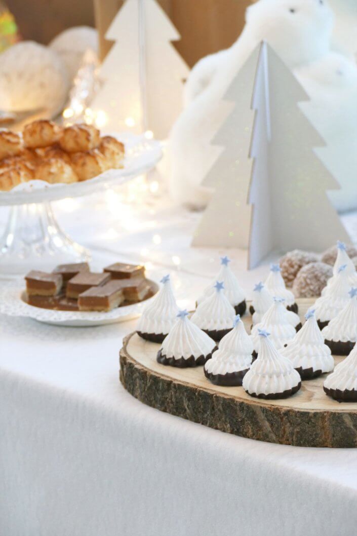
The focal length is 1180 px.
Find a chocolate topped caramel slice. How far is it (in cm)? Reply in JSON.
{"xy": [102, 297], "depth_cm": 105.0}
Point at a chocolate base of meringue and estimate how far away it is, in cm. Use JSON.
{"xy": [183, 360], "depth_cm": 90.4}
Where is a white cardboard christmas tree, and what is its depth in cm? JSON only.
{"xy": [268, 169], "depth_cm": 129.8}
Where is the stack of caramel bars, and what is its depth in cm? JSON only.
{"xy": [87, 287], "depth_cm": 108.1}
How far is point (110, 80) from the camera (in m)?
1.732
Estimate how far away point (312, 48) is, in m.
1.351
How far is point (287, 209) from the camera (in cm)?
130.4
